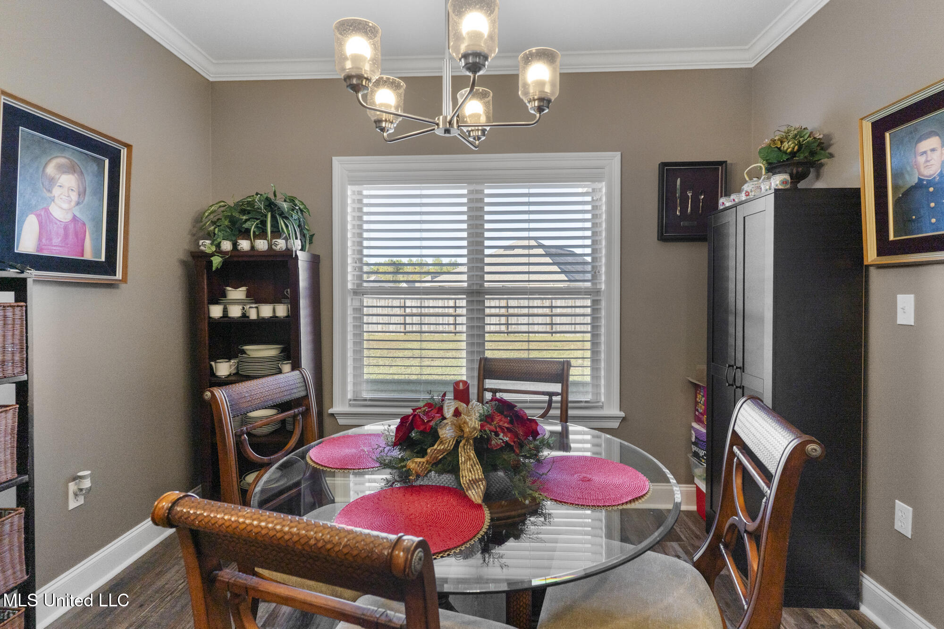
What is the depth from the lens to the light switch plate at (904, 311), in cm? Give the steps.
Edge pixels: (905, 294), (905, 325)
Real size across the view ≈ 11.9 cm
Size in pixels = 325 - 294 = 31 px
Focal length ≈ 450 px
Depth = focal length * real size / size in pixels = 450 * 11.9 / 31 = 172.7 cm
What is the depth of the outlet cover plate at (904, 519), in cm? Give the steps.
Edge pixels: (896, 500), (910, 538)
Real size across the view ≈ 15.6 cm
Size in pixels = sqrt((910 - 896)^2 + (538 - 500)^2) = 40 px
Depth = focal length * real size / size in pixels = 450 * 15.6 / 40 = 175.5 cm
